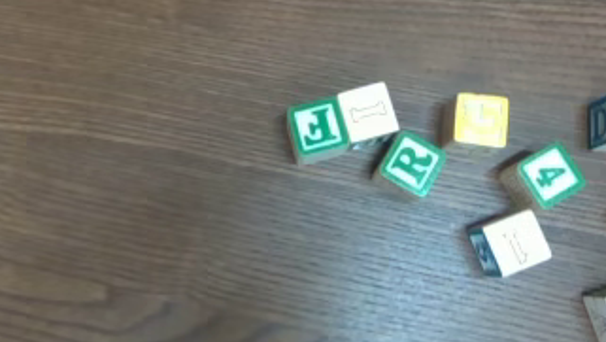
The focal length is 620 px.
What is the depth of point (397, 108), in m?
0.389
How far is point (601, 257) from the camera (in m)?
0.370
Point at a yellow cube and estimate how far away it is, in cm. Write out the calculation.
Position in the image: (476, 112)
Edges: (445, 119), (507, 121)
Span in the image = √((507 − 445)² + (121 − 119)²) = 62 px
Real span ≈ 3.5 cm
Distance from the camera = focal length × real span / span in the image = 620 × 3.5 / 62 = 35.0 cm
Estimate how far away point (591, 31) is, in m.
0.398
